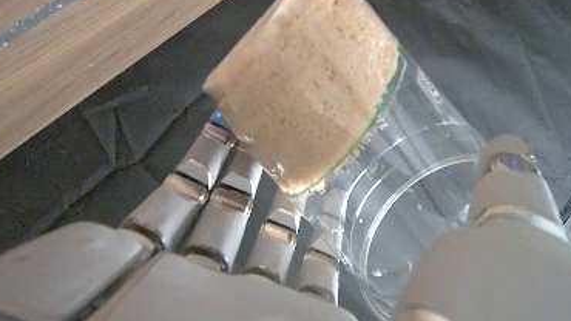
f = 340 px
Query: Could you check which is nearer to the camera, pixel (x=107, y=162) or pixel (x=443, y=81)?
Result: Pixel (x=107, y=162).
Query: Who is nearer to the camera, pixel (x=474, y=47) or pixel (x=0, y=193)?
Result: Pixel (x=0, y=193).
Query: Q: distance between pixel (x=456, y=0) and pixel (x=0, y=193)? Answer in m. No need to be exact.
Result: Around 0.86 m.
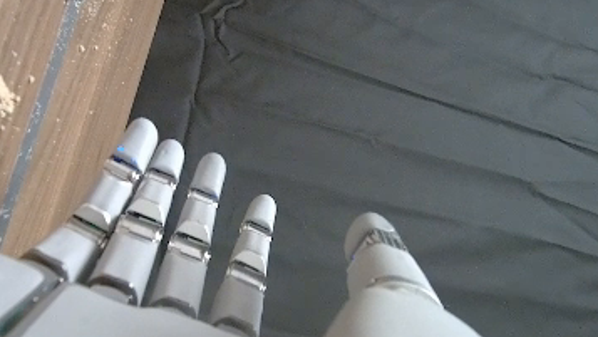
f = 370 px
Query: Q: distance between pixel (x=513, y=311) and pixel (x=335, y=220)? Answer in m. No need to be exact.
Result: Around 0.32 m.
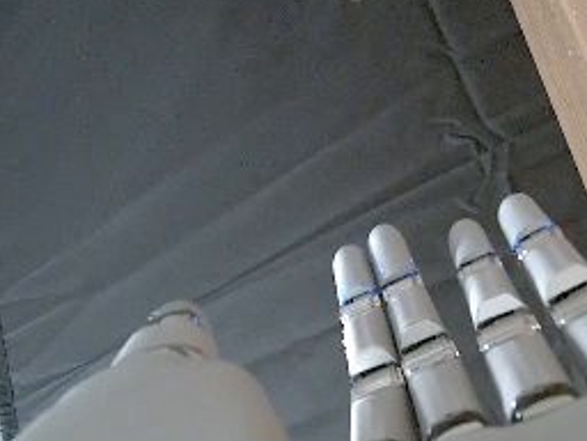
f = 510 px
Query: Q: distance between pixel (x=85, y=253) and pixel (x=310, y=184)? Answer in m. No need to be exact.
Result: Around 0.36 m.
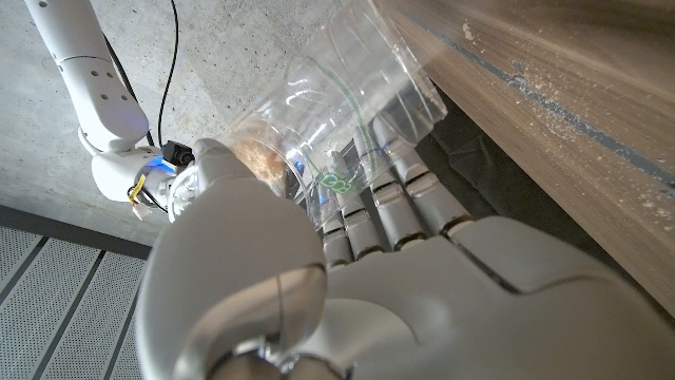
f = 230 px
Query: Q: distance between pixel (x=243, y=94) and pixel (x=585, y=67)? Answer in m. No need to be exact.
Result: Around 0.90 m.
